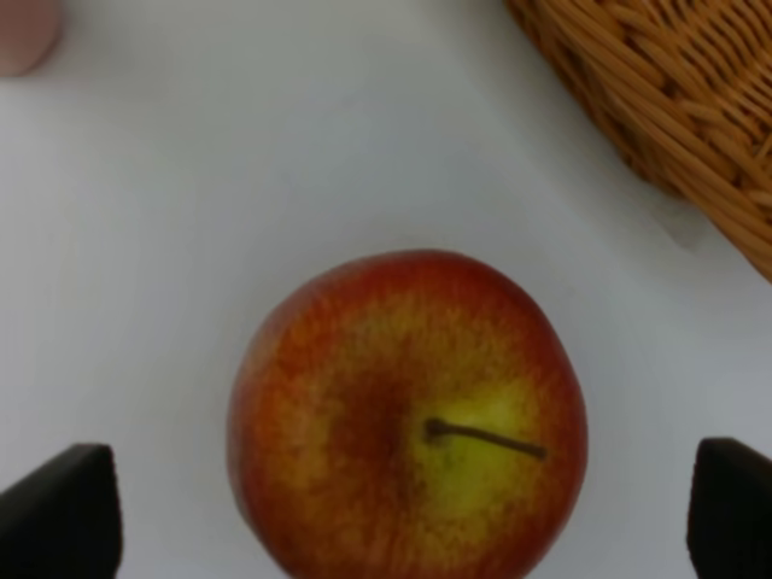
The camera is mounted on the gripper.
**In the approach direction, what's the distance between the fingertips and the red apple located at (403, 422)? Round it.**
2 cm

